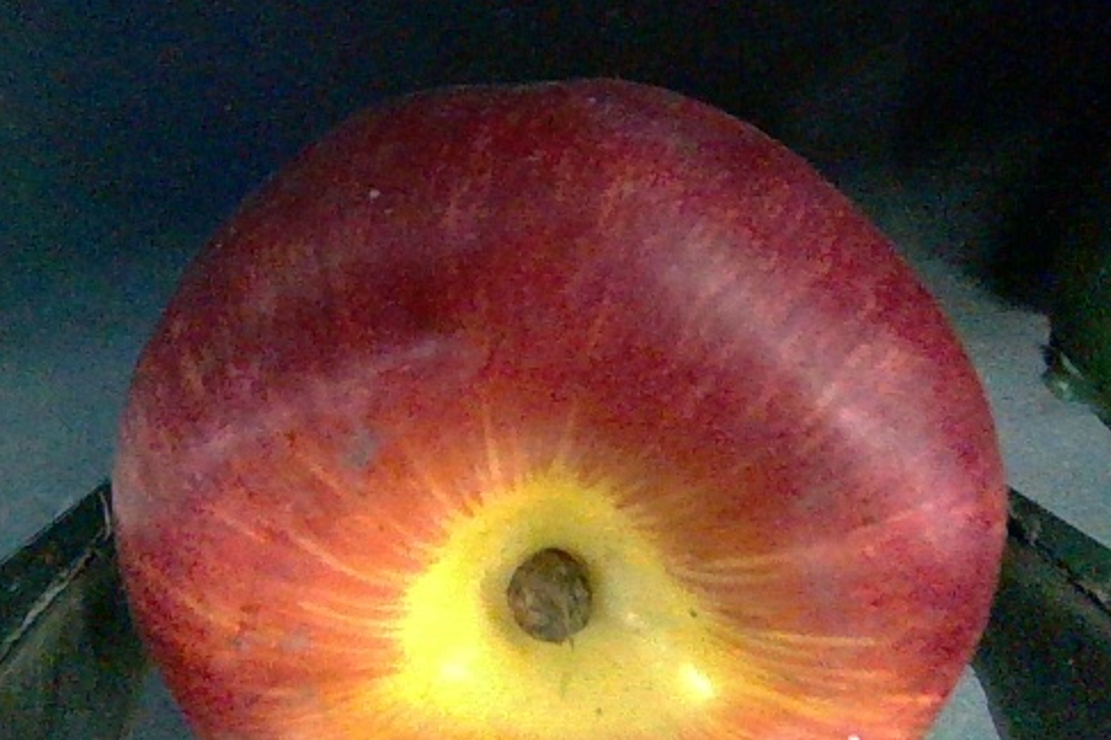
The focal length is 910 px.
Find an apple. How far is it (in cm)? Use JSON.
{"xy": [556, 476], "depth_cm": 6.6}
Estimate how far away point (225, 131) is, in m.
0.122
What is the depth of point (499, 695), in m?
0.070
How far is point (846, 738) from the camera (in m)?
0.068
